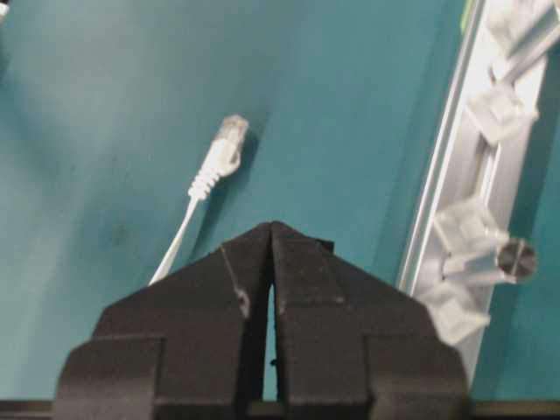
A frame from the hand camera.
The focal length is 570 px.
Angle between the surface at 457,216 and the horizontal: 15 deg
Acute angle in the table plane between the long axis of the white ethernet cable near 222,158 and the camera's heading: 20 deg
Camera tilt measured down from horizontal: 78 deg
